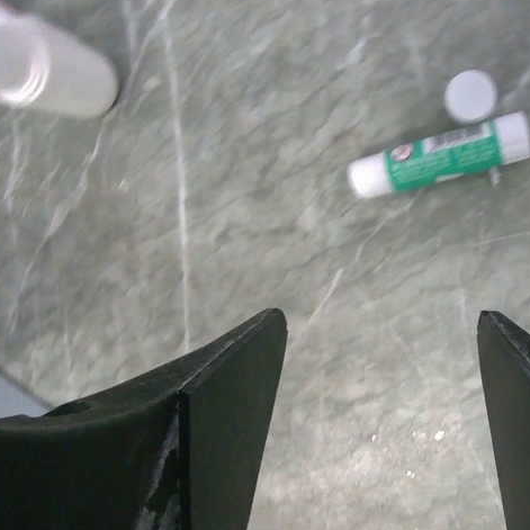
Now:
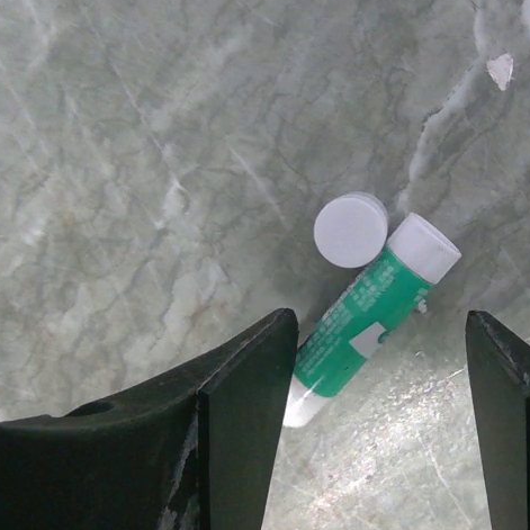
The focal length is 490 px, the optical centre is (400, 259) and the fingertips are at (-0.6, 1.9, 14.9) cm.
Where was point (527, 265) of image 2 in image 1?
out of view
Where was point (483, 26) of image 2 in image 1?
out of view
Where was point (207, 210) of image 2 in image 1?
[374, 67]
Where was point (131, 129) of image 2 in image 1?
out of view
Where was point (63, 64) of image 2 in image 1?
out of view
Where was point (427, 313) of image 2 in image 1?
[497, 186]
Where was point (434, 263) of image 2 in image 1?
[515, 149]
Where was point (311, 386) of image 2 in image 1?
[393, 182]
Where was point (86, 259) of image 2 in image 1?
[283, 75]
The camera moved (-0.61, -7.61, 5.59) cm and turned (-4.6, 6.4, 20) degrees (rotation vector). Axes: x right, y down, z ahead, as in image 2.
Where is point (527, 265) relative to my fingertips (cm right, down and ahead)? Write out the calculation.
In image 1: out of view, so can't triangulate
Depth: about 15.6 cm
Right of the camera = (x - centre x) * depth / focal length = (527 - 400) * 15.6 / 490 = 4.0 cm
Down from the camera = (y - centre y) * depth / focal length = (265 - 259) * 15.6 / 490 = 0.2 cm
From the fingertips = (right, down, depth) - fingertips = (4.0, 0.2, 15.6) - (-0.6, 1.9, 14.9) = (4.6, -1.7, 0.7) cm
Between the fingers? no
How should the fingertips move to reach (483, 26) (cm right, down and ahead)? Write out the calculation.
In image 1: out of view, so can't triangulate
Depth: about 14.1 cm
Right of the camera = (x - centre x) * depth / focal length = (483 - 400) * 14.1 / 490 = 2.4 cm
Down from the camera = (y - centre y) * depth / focal length = (26 - 259) * 14.1 / 490 = -6.7 cm
From the fingertips = (right, down, depth) - fingertips = (2.4, -6.7, 14.1) - (-0.6, 1.9, 14.9) = (3.0, -8.6, -0.8) cm
Between the fingers? no
